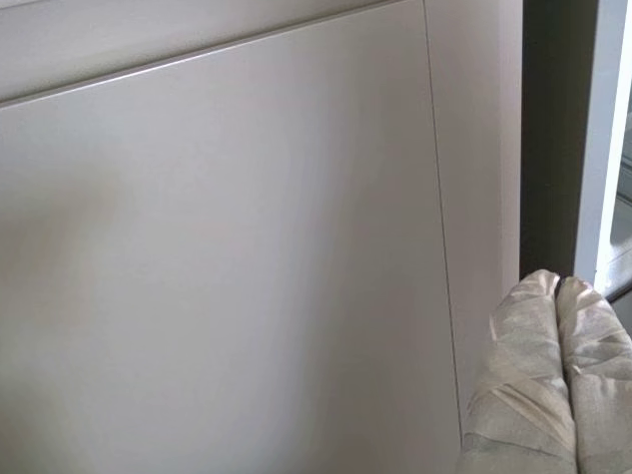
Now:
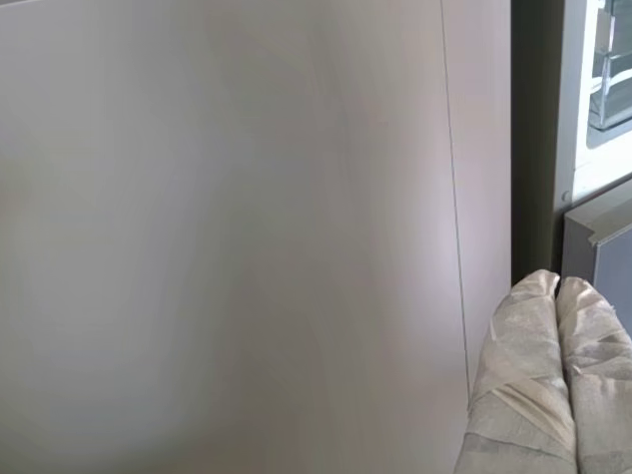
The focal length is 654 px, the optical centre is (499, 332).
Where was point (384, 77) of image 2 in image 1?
[360, 205]
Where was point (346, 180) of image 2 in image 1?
[312, 333]
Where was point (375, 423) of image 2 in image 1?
out of view
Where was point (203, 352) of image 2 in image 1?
out of view
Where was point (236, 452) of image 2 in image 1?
out of view
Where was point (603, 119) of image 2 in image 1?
out of view
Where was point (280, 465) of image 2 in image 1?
out of view
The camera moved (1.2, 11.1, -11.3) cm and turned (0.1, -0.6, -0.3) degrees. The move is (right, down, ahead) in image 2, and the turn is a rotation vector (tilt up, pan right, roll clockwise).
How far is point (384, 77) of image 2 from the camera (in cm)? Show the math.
Same point in image 1: (360, 205)
Lens distortion: small
Corrected for the turn = (360, 205) rotated by (-0.1, 0.6, 0.3) degrees = (368, 206)
Shift in y = 206 − 77 = 129 px
Pixels from centre = 206 − 332 = -126 px
Depth = (focal length × move down − pixels from centre × move ahead) ÷ shift = (654 × 11.1 − (-126) × (-11.3)) ÷ 129 = (7259.4 − 1423.8) ÷ 129 = 5835.6 ÷ 129 = 45.2 cm
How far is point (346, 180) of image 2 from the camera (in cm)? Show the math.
Same point in image 1: (312, 333)
Lens distortion: small
Corrected for the turn = (312, 333) rotated by (-0.1, 0.6, 0.3) degrees = (319, 333)
Shift in y = 333 − 180 = 153 px
Pixels from centre = 333 − 332 = 1 px
Depth = (focal length × move down − pixels from centre × move ahead) ÷ shift = (654 × 11.1 − 1 × (-11.3)) ÷ 153 = (7259.4 − (-11.3)) ÷ 153 = 7270.7 ÷ 153 = 47.5 cm
